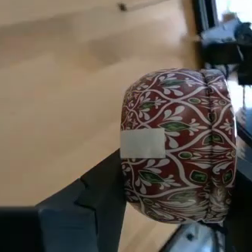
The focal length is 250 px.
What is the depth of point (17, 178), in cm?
32.0
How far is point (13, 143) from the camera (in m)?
0.313
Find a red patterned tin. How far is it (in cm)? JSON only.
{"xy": [177, 144], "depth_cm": 8.0}
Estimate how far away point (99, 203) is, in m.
0.063
